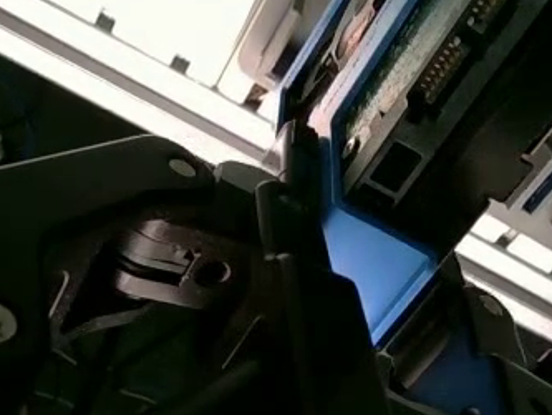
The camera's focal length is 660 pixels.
range to the spot at (531,394)	9.5 centimetres
the spot at (300,208) distance from viewpoint	11.7 centimetres
est. distance the spot at (58,258) to the spot at (474,43)	7.9 centimetres
3D distance between the spot at (531,394) and the spot at (300,208)	4.9 centimetres
closer: the spot at (362,331) or the spot at (474,43)	the spot at (362,331)
the spot at (513,73) distance to camera	11.6 centimetres
measured distance the spot at (362,331) to the spot at (420,379)	3.9 centimetres
the spot at (58,258) depth estimate	8.7 centimetres
